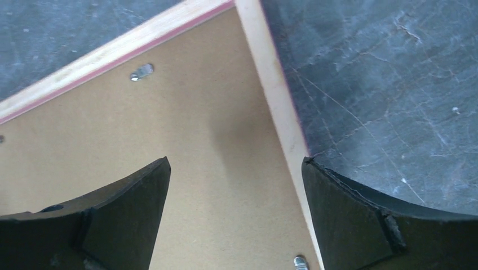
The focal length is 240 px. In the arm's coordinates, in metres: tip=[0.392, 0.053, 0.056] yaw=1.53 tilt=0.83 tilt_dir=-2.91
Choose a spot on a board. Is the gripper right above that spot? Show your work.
Board: at (186, 124)
Going straight down, the gripper lands at: (251, 151)
Error right in the picture ≈ -0.055 m
Error up in the picture ≈ 0.021 m
Picture right, in the arm's axes = (cos(yaw), sin(yaw)) = (cos(1.53), sin(1.53)) = (0.041, 0.999)
Picture up, in the arm's axes = (-sin(yaw), cos(yaw)) = (-0.999, 0.041)
Move = error right * picture right + error up * picture up = -0.055 * (0.041, 0.999) + 0.021 * (-0.999, 0.041) = (-0.023, -0.054) m
Target = tip + move = (0.392, 0.053) + (-0.023, -0.054) = (0.369, -0.001) m
Length of the move = sqrt((-0.023)^2 + (-0.054)^2) = 0.059 m
Lined up (within 0.02 m)? 0.059 >= 0.02, so no
